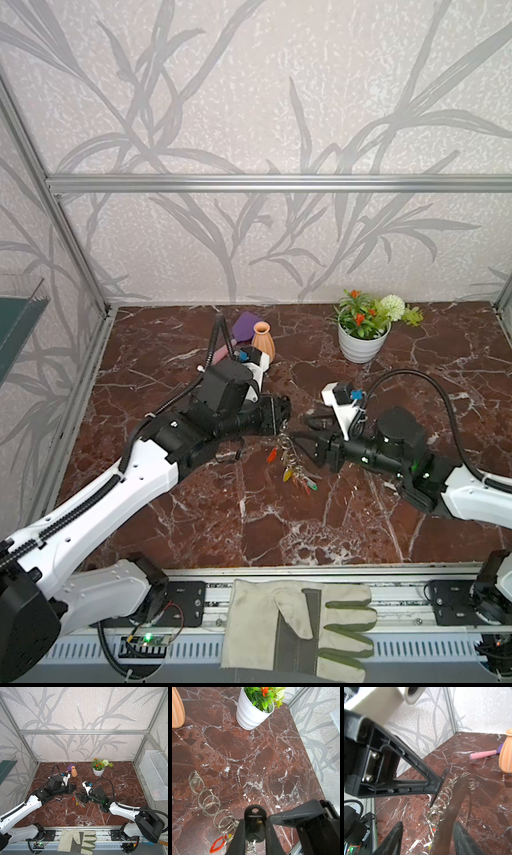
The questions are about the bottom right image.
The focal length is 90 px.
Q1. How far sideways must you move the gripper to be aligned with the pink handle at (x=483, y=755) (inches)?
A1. right 9.6

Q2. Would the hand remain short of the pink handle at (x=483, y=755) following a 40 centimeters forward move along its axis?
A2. No

